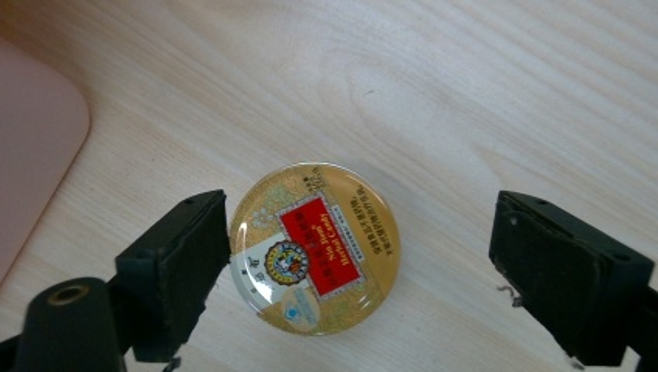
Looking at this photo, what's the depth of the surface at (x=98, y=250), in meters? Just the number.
0.158
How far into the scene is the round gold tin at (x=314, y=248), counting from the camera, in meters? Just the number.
0.134
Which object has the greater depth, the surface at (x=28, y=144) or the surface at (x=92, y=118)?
surface at (x=92, y=118)
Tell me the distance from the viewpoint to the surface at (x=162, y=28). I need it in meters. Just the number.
0.154
